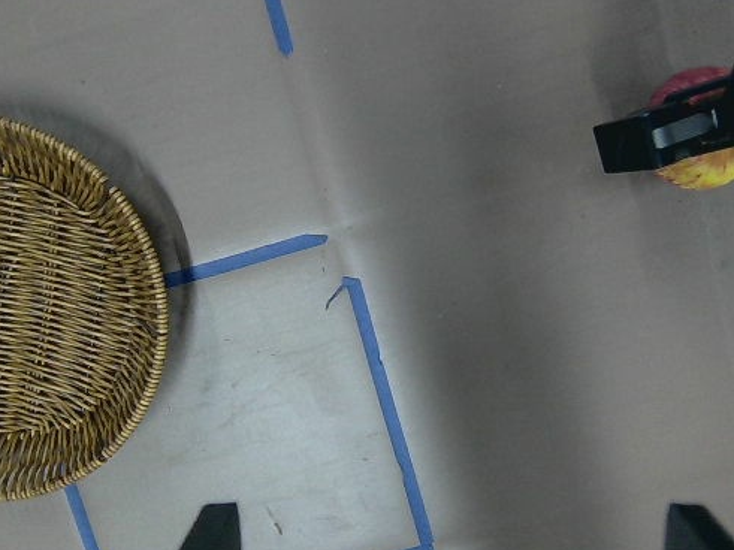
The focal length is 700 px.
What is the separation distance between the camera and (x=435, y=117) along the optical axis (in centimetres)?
44.7

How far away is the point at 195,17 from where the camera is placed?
442 mm

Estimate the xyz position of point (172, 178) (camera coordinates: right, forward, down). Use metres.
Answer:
(-0.126, 0.459, -0.062)

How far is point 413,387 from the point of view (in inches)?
18.58

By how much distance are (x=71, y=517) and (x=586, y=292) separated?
39.2 centimetres

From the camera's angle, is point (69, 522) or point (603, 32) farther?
point (69, 522)

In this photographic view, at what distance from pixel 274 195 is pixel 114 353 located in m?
0.151

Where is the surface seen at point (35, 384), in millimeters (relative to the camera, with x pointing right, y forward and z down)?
(-224, 476, 74)

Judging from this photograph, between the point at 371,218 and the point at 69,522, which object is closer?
the point at 371,218

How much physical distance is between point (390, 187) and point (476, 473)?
0.204 m

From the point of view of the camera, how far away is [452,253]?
460 mm

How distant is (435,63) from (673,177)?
160mm

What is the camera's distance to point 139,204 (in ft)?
1.518

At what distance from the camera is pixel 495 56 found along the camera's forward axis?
440 millimetres

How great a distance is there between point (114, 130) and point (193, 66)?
6.6 centimetres

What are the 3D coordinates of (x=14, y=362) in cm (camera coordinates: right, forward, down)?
(-23.8, 47.6, 5.9)

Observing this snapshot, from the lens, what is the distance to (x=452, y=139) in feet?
1.473

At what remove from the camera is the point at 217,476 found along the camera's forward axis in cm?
48.6

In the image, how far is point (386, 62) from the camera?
0.443 meters

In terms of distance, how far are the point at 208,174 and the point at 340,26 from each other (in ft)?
0.411

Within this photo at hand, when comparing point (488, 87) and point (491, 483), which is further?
point (491, 483)
